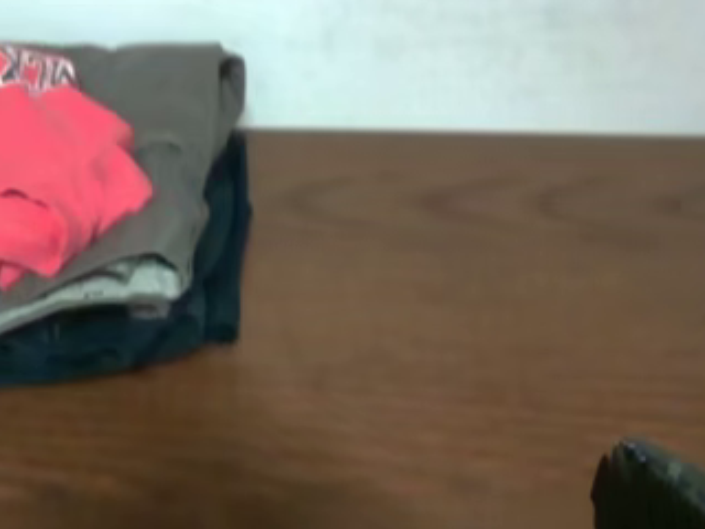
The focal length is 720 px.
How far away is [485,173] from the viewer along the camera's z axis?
62.1cm

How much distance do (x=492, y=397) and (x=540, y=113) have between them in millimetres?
311

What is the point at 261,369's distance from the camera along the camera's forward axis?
443mm

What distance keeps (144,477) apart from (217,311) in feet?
0.344

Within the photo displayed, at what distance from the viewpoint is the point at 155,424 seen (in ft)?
1.331

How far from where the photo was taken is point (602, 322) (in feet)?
1.675

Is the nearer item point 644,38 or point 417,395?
point 417,395

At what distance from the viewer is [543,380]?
0.468 meters

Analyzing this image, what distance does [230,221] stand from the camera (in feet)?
1.611

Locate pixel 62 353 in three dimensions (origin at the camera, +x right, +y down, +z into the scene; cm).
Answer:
(-15.8, 4.9, 37.6)

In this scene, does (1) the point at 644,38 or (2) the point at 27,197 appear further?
(1) the point at 644,38

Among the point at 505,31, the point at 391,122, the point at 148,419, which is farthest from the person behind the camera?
the point at 391,122

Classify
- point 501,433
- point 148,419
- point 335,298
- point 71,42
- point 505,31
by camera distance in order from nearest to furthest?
point 148,419, point 501,433, point 335,298, point 71,42, point 505,31

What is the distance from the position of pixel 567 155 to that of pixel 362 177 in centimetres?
19.1

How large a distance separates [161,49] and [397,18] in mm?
194

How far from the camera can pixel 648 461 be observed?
0.299 ft

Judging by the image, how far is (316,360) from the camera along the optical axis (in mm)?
455

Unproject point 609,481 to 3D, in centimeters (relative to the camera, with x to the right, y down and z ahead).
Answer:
(3.3, 2.8, 10.0)

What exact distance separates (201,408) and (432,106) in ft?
1.156

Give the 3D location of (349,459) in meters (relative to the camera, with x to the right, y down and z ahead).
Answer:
(-0.003, 0.108, 0.408)

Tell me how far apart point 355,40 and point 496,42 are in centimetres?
11.8

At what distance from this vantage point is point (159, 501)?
373 mm

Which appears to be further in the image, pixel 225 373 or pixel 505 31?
pixel 505 31
